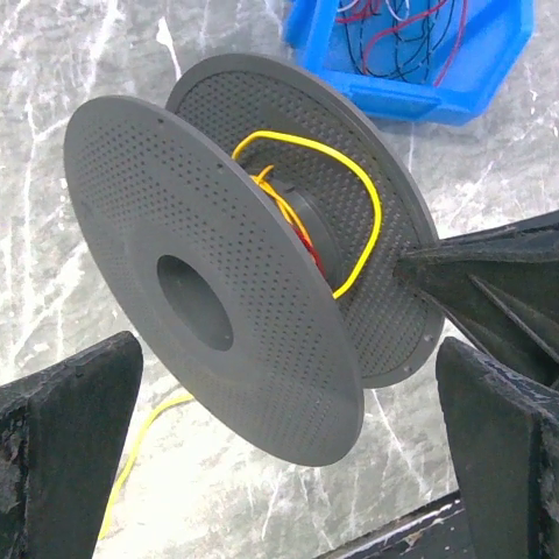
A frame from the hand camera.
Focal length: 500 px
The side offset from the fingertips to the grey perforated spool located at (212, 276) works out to 3.2 cm left.
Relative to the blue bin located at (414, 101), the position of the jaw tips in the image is lower.
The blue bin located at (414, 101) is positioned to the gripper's right.
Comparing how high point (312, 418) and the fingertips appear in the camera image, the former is lower.
